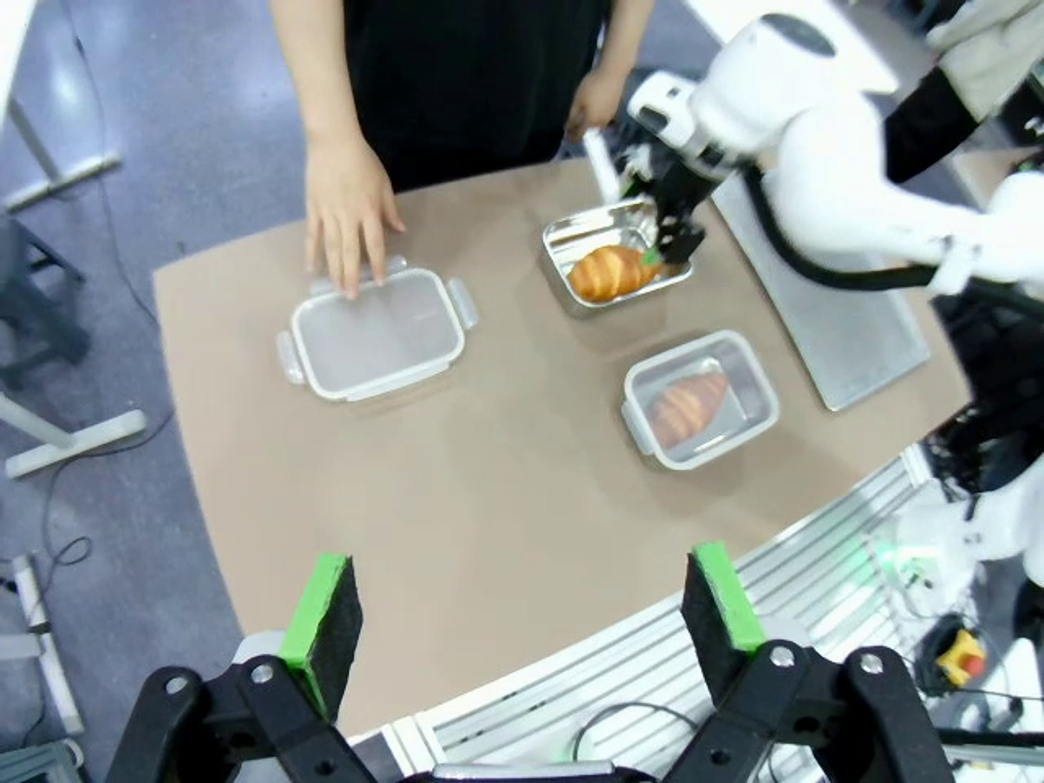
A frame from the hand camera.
> Could you tell me the width of the croissant at pixel 610,273? Report lengths in cm. Leave out the unit.
6.4
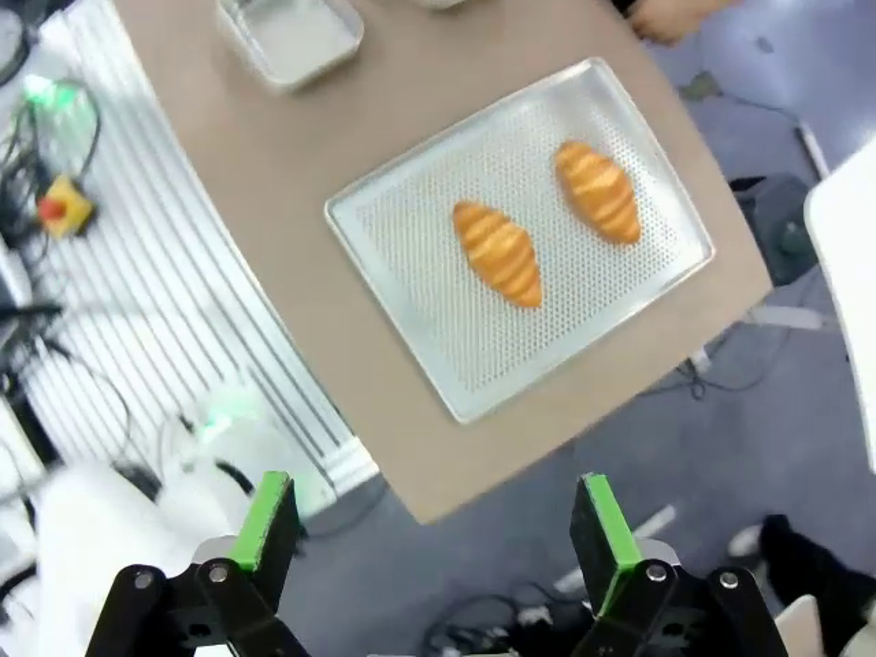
> Could you tell me the width of the bread at pixel 500,252? Report lengths in cm. Leave out the unit.
6.9
